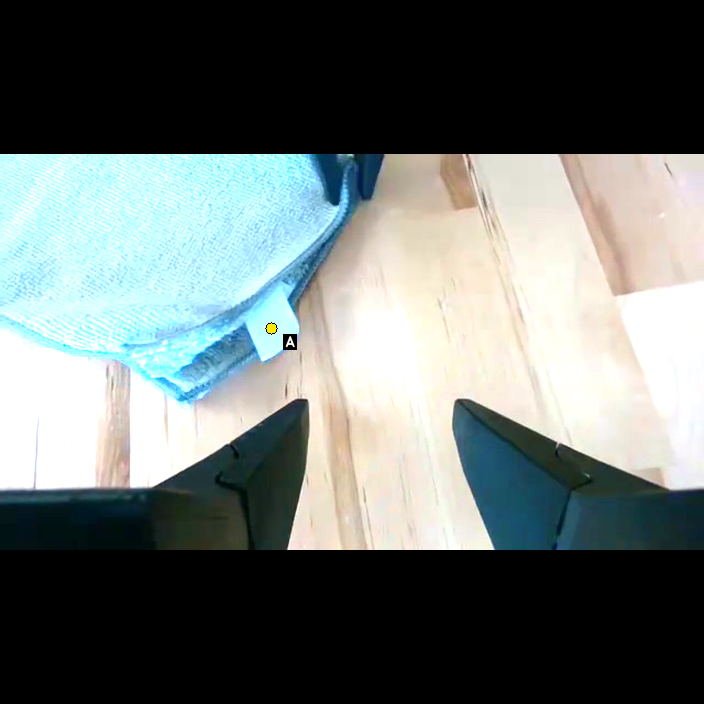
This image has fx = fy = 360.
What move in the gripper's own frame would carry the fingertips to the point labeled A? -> Left by 4.5 cm, up by 1.6 cm, forward by 4.6 cm.
